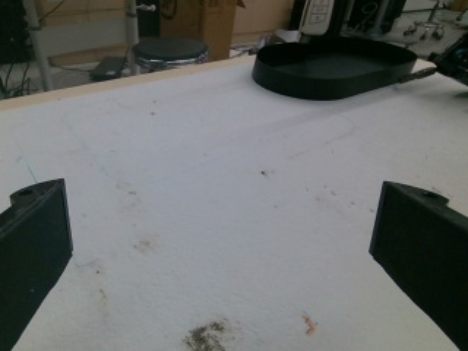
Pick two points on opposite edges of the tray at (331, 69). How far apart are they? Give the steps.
Physical size ≈ 24.4 cm
Edge pixels: (253, 69), (411, 69)
Apparent size = 411 - 253 = 158 px
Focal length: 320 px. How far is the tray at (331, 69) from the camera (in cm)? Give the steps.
Depth = focal length * physical size / apparent size = 320 * 24.4 / 158 = 49.4 cm
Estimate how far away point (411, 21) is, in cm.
342.7
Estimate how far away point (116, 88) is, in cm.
44.6
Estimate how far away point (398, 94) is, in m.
0.459
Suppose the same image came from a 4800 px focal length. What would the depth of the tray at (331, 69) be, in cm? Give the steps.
Depth = focal length * physical size / apparent size = 4800 * 24.4 / 158 = 741.3 cm
